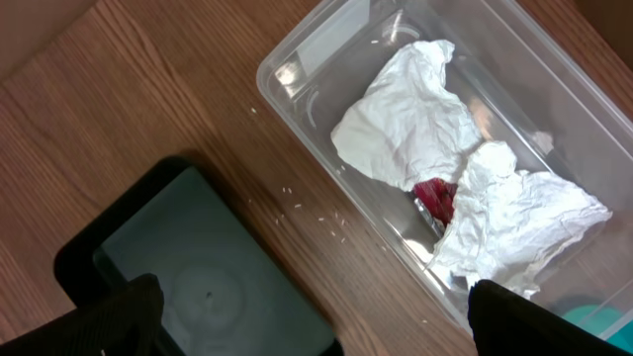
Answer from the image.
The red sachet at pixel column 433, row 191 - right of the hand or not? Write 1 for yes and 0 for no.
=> 1
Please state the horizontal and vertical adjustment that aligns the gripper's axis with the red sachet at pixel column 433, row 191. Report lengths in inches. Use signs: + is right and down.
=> (4.4, 2.9)
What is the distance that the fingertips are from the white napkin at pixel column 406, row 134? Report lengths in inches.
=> 9.4
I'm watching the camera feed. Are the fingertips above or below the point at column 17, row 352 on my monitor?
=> above
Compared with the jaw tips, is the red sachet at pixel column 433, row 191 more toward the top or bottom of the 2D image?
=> top
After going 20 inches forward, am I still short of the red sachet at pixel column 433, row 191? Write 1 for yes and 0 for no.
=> 0
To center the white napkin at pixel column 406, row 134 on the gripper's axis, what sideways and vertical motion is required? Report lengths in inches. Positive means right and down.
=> (3.3, 1.0)
